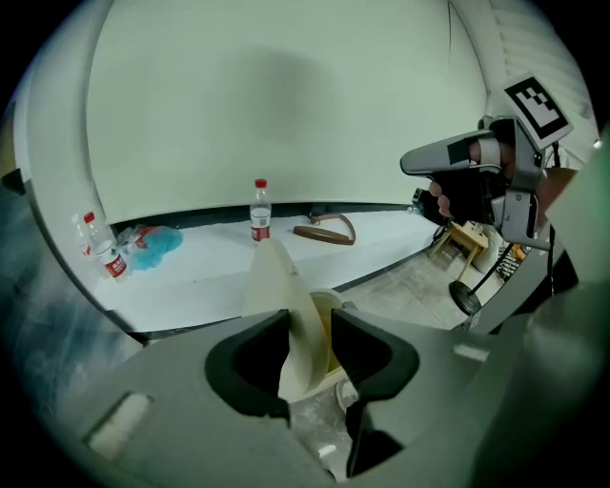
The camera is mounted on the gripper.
What's the distance to the white ledge at (210, 277) from the camera position?
36 cm
Depth estimate for the spot at pixel (207, 282), please.
36 cm
How far is the spot at pixel (227, 150) from where the picture was taken?
36 cm
What depth would a depth sensor at the camera report for the spot at pixel (272, 146)?
41 cm
Give me the depth of the spot at pixel (184, 193).
37 cm
Give me the depth of the spot at pixel (310, 237).
58 cm
Depth check: which is nearer the camera, the spot at pixel (300, 222) or the spot at pixel (345, 148)?
The spot at pixel (345, 148)
Q: distance between the white ledge at (210, 277) and the spot at pixel (184, 193)?
29 cm
